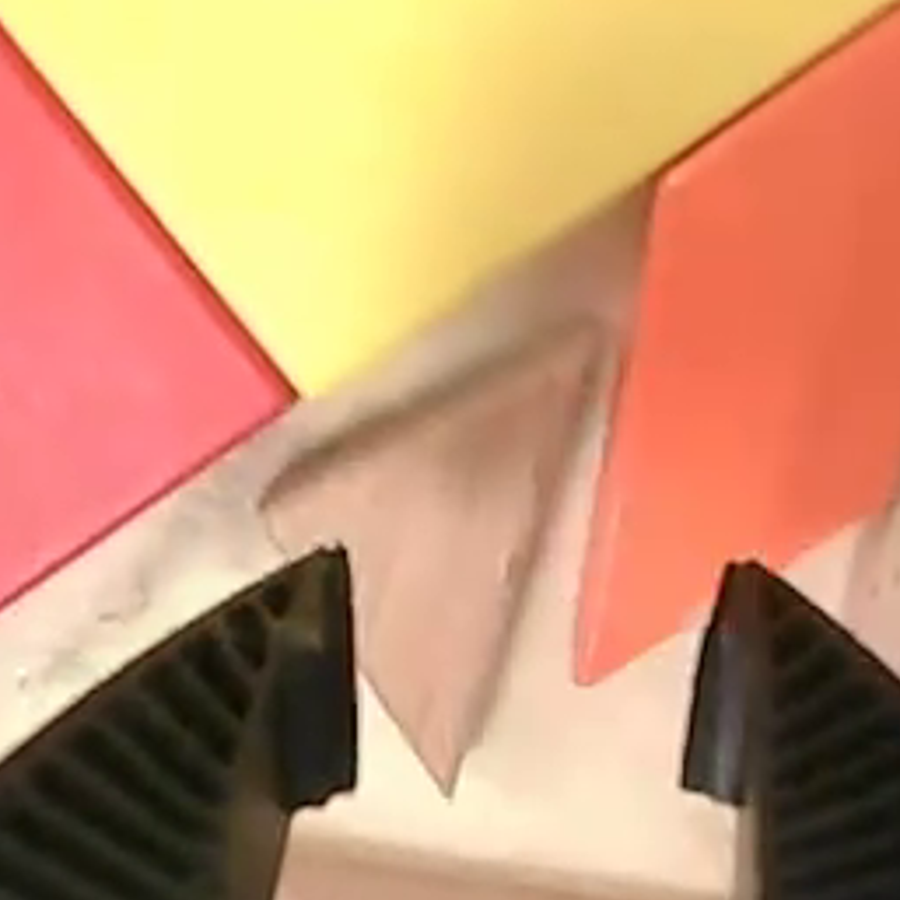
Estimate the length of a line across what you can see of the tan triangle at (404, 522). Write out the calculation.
Physical span: about 2.5 cm
Opposite edges: (273, 481), (530, 563)
Span in the image = sqrt((530 - 273)^2 + (563 - 481)^2) = 270 px
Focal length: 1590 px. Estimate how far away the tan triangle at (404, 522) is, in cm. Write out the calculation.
Distance = focal length * physical span / span in the image = 1590 * 2.5 / 270 = 14.7 cm
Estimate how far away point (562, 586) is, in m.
0.151
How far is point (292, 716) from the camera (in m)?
0.110
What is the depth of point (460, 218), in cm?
13.5
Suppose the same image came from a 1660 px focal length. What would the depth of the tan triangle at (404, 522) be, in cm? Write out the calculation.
Distance = focal length * physical span / span in the image = 1660 * 2.5 / 270 = 15.4 cm
